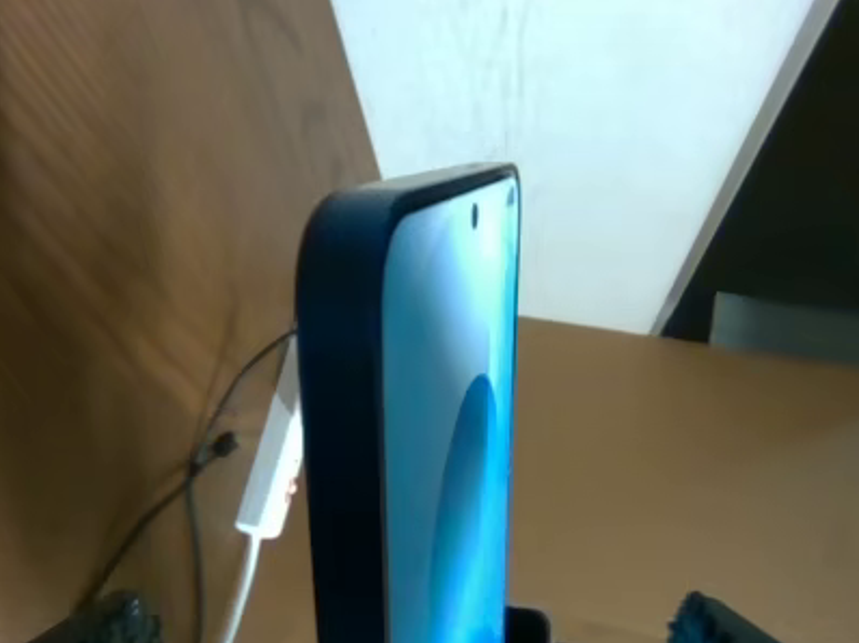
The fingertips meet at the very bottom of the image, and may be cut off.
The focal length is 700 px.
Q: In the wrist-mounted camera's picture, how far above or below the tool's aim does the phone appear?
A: 0.052 meters up
